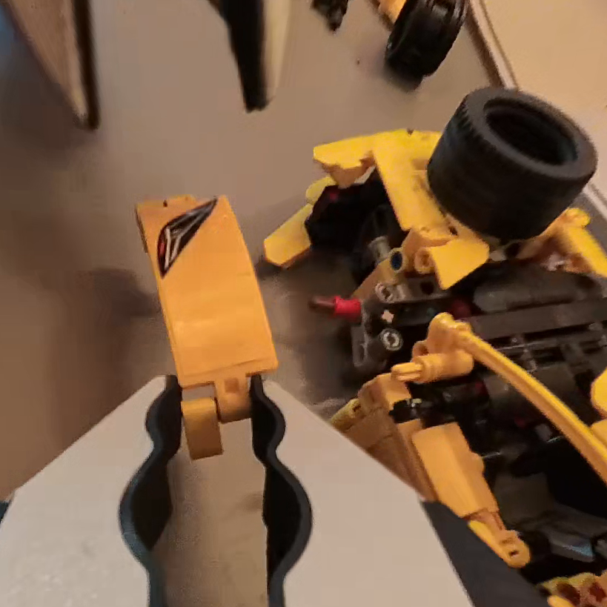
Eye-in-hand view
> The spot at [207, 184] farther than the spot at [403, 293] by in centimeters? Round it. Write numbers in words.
Three centimetres.
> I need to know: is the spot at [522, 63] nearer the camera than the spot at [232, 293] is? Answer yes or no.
No.
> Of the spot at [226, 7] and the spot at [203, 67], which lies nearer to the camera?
The spot at [226, 7].
